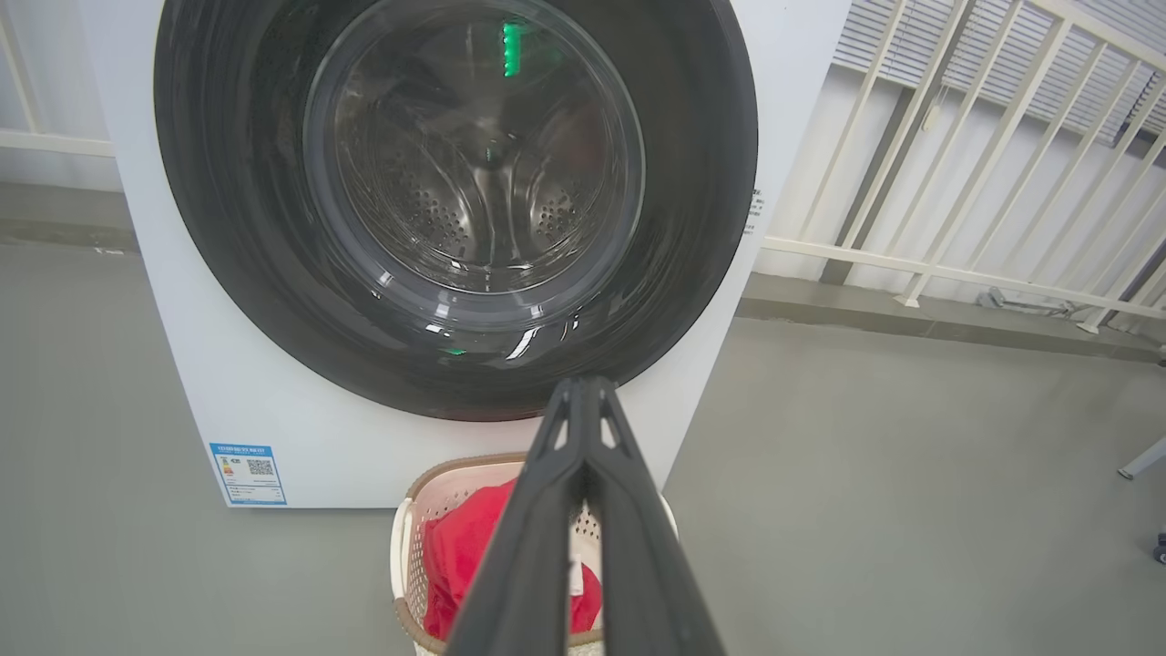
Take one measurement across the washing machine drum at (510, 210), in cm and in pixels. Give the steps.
Actual span ~ 47.1 cm
Endpoints: (179, 210), (748, 210)
Span in the image = 748 - 179 = 569 px
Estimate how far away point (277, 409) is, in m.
0.476
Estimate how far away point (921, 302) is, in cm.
162.9
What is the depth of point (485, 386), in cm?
46.1
